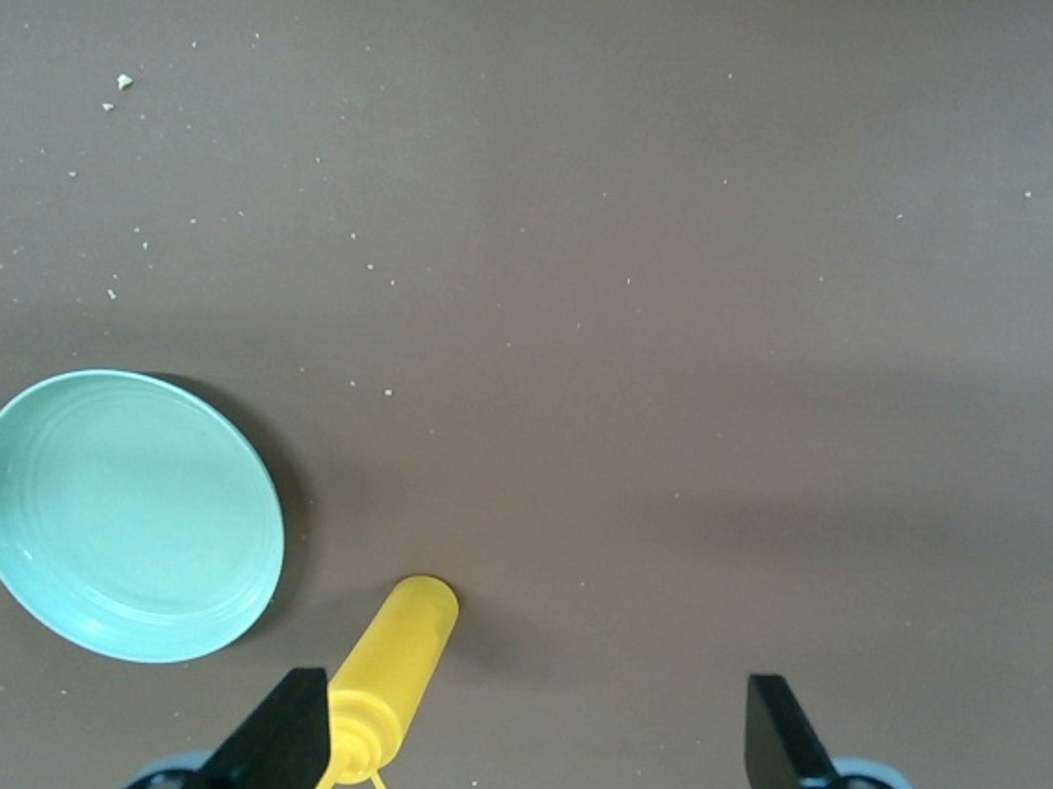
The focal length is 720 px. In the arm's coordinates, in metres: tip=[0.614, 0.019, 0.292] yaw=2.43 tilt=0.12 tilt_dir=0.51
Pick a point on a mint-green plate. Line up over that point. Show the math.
Mint-green plate: pixel (138, 537)
Where the gripper would land: (587, 420)
Offset right in the picture: about -0.302 m
Offset up in the picture: about -0.078 m
Picture right, in the arm's axes = (cos(yaw), sin(yaw)) = (cos(2.43), sin(2.43)) = (-0.757, 0.653)
Picture up, in the arm's axes = (-sin(yaw), cos(yaw)) = (-0.653, -0.757)
Move = offset right * picture right + offset up * picture up = -0.302 * (-0.757, 0.653) + (-0.078) * (-0.653, -0.757) = (0.280, -0.138) m
New position = tip + move = (0.614, 0.019) + (0.280, -0.138) = (0.894, -0.119) m
Length of the move = sqrt(0.280^2 + (-0.138)^2) = 0.312 m
Lined up to begin with (within 0.02 m)? 0.312 >= 0.02, so no
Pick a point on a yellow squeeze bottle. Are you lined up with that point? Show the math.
Yellow squeeze bottle: pixel (377, 685)
Where the gripper would land: (587, 420)
Offset right in the picture: about -0.106 m
Offset up in the picture: about -0.113 m
Picture right, in the arm's axes = (cos(yaw), sin(yaw)) = (cos(2.43), sin(2.43)) = (-0.757, 0.653)
Picture up, in the arm's axes = (-sin(yaw), cos(yaw)) = (-0.653, -0.757)
Move = offset right * picture right + offset up * picture up = -0.106 * (-0.757, 0.653) + (-0.113) * (-0.653, -0.757) = (0.154, 0.016) m
New position = tip + move = (0.614, 0.019) + (0.154, 0.016) = (0.768, 0.035) m
Length of the move = sqrt(0.154^2 + 0.016^2) = 0.155 m
Lined up (within 0.02 m)? 0.155 >= 0.02, so no
